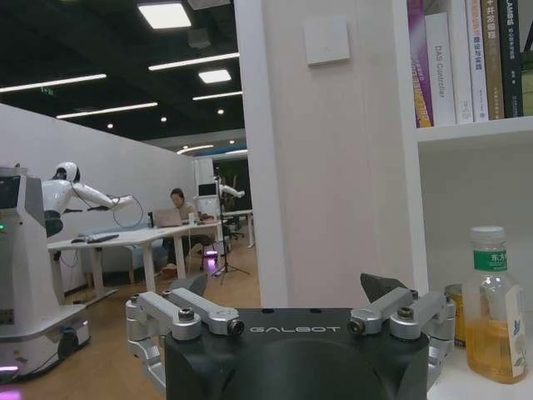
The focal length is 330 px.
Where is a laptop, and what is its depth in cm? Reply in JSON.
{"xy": [165, 218], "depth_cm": 404.9}
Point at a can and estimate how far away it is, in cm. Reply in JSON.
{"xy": [454, 291], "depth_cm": 53.4}
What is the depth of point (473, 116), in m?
0.461
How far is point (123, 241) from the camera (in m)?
2.818
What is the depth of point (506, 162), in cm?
62.6
